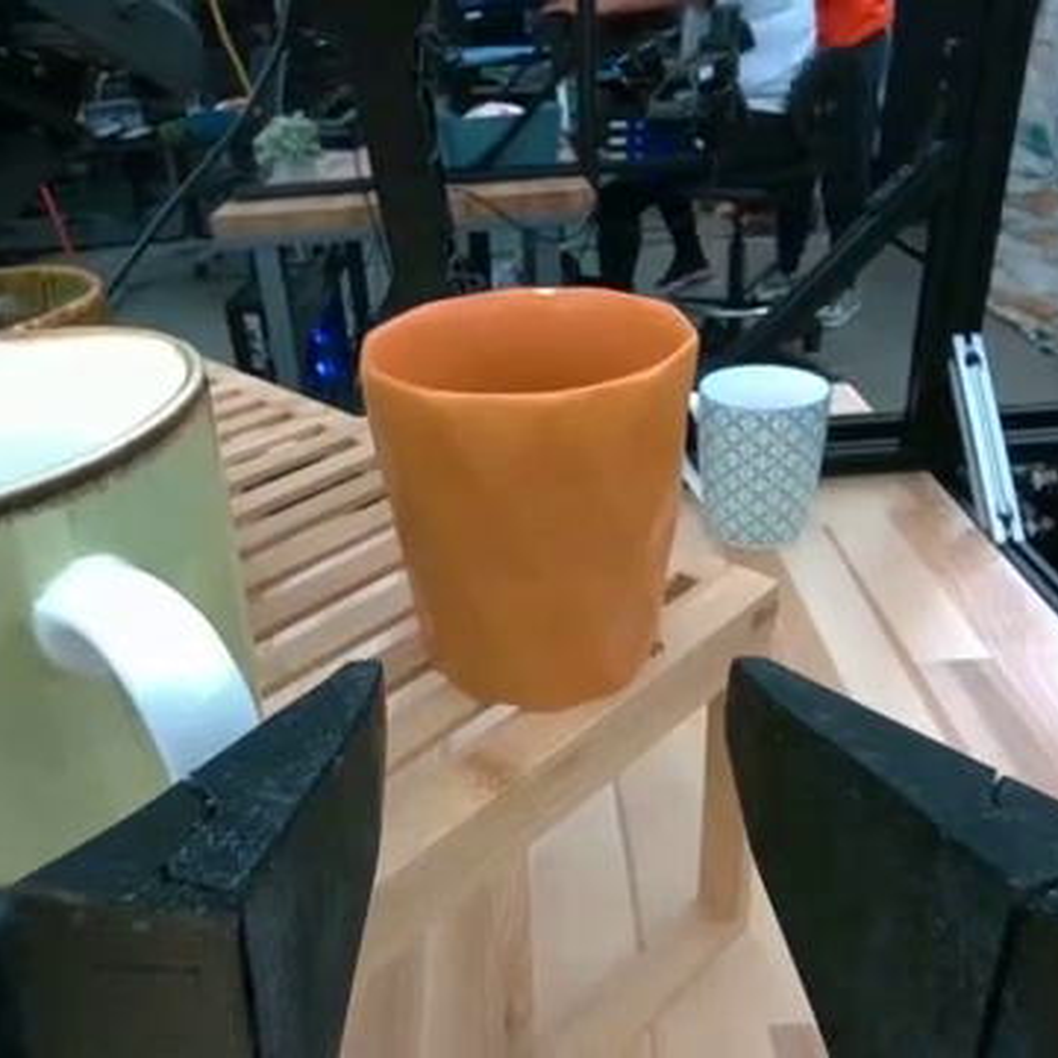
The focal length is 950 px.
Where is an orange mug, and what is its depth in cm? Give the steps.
Location: (562, 612)
Edge pixels: (487, 699), (538, 288)
Size in pixels = √((538 - 487)² + (699 - 288)²) = 414 px
Actual size ≈ 12.0 cm
Distance from the camera = focal length · actual size / size in pixels = 950 · 12.0 / 414 = 27.5 cm
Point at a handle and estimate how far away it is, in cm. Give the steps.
Location: (119, 630)
Edge pixels: (120, 686), (196, 608)
Size in pixels = √((196 - 120)² + (686 - 608)²) = 109 px
Actual size ≈ 1.5 cm
Distance from the camera = focal length · actual size / size in pixels = 950 · 1.5 / 109 = 13.1 cm
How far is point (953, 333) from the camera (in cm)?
68.9
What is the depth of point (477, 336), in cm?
27.5
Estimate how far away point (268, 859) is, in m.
0.063
